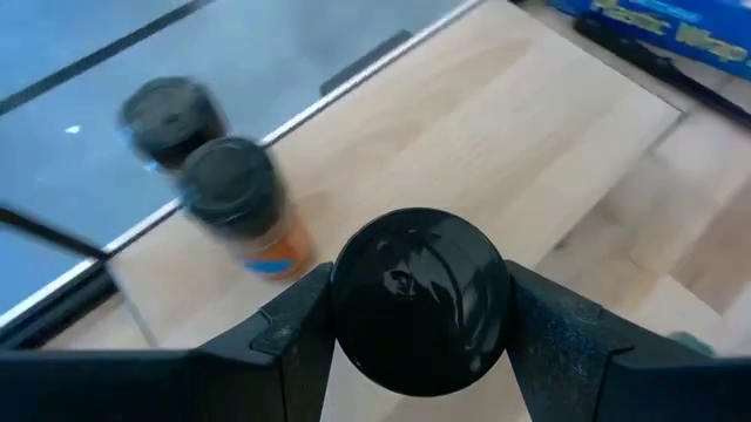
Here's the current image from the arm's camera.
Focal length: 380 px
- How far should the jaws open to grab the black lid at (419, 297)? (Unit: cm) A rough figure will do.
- ~4 centimetres.
